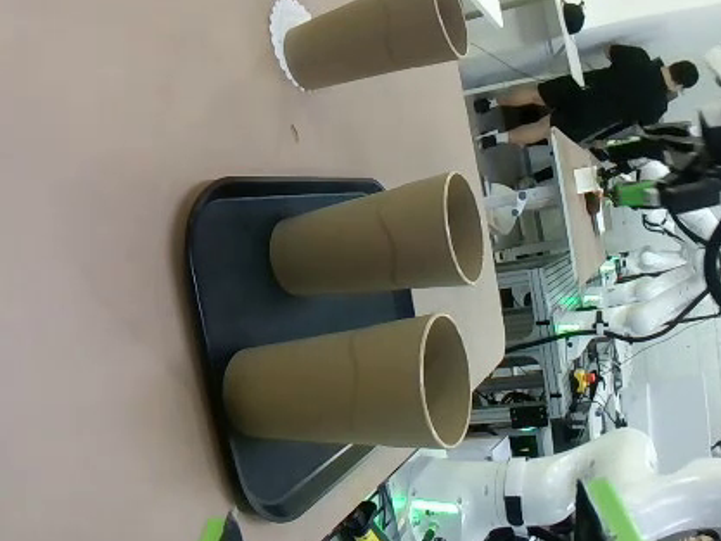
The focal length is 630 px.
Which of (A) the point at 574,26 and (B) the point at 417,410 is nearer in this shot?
(B) the point at 417,410

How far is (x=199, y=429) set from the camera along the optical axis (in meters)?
0.417

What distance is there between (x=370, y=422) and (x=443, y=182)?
17.6 centimetres

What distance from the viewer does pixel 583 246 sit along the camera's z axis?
264.9 cm

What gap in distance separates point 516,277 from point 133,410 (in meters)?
2.896

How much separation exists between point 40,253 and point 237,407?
0.174 m

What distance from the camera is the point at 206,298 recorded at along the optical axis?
1.417ft

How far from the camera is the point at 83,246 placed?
0.344 m

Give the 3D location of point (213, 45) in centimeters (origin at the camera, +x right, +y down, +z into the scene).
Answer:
(-11.8, -17.6, 46.5)

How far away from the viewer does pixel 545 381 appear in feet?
10.371

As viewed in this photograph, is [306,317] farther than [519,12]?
No

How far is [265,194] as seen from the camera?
507mm

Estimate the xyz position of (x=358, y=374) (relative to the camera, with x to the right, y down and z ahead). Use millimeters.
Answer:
(-1, 62, 373)

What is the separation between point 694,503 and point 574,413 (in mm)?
2854

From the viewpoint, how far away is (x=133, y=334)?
374mm

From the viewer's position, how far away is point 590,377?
3744 mm

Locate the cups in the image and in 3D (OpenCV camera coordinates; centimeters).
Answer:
(379,232), at (1.3, -2.7, 44.6)

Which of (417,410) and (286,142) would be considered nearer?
(417,410)
